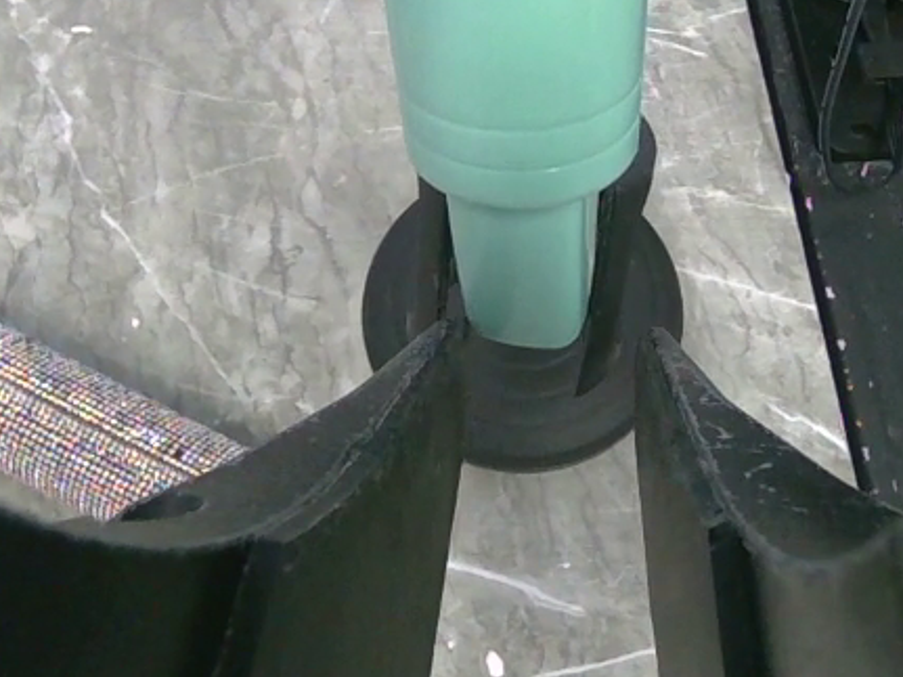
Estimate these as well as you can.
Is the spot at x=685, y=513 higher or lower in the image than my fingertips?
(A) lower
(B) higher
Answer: A
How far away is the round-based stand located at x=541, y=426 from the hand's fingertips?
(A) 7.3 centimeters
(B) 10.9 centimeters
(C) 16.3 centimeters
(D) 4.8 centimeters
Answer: C
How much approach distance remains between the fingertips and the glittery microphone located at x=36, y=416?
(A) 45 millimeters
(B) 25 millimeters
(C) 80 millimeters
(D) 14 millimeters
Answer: A
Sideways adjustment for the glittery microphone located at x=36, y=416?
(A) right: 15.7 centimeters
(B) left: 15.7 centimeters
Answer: B
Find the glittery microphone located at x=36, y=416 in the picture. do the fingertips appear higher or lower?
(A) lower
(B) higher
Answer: B
